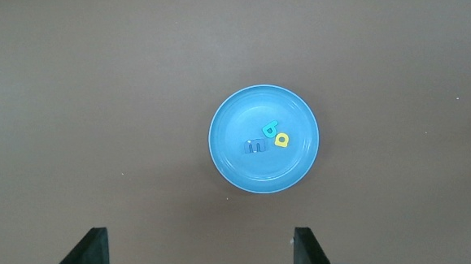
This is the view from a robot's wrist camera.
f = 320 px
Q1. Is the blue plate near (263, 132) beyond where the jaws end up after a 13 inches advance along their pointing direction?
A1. yes

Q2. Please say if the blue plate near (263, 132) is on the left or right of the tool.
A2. Right, as far as I can tell.

